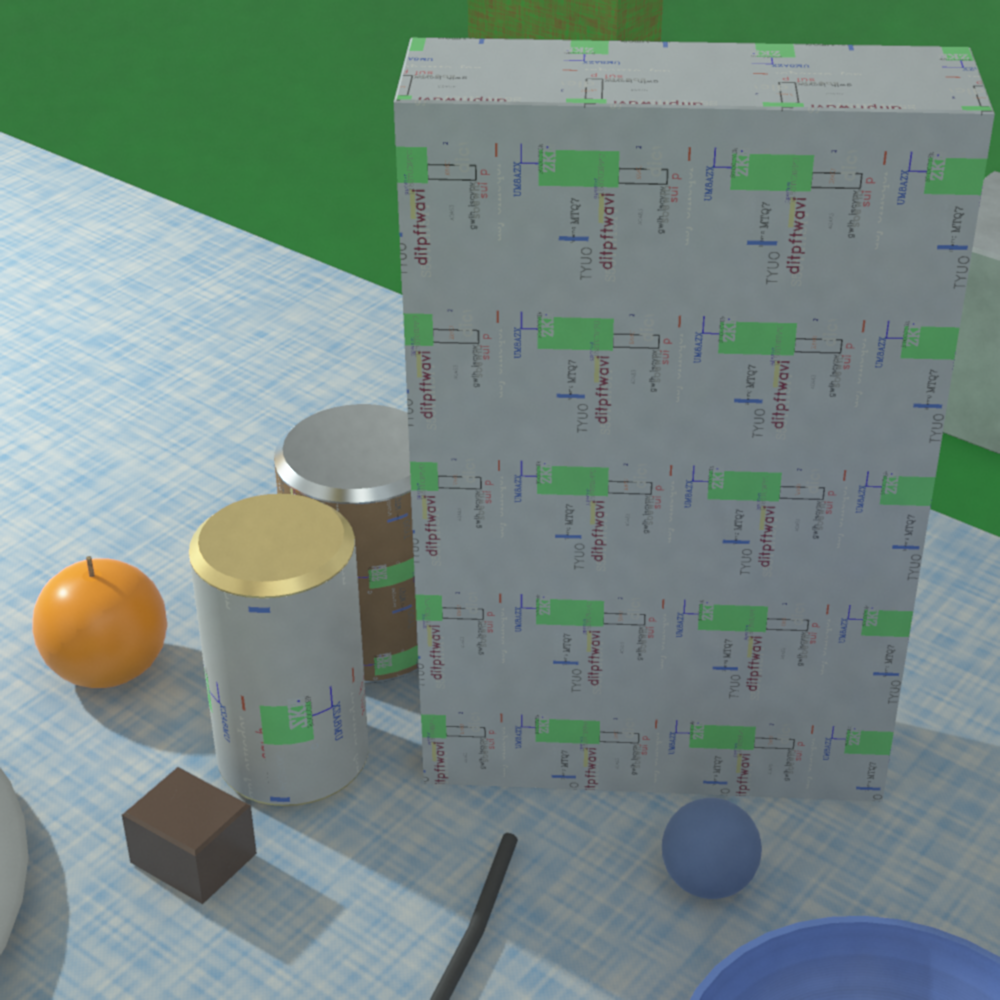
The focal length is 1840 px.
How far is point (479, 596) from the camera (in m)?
0.73
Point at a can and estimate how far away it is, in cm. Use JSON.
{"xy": [281, 647], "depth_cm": 72.4}
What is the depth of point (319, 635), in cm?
72.9
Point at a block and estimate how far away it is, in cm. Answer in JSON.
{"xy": [189, 834], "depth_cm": 72.7}
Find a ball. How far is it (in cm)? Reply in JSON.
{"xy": [711, 848], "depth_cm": 71.4}
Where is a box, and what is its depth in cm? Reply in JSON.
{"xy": [676, 400], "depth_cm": 66.7}
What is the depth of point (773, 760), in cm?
77.0
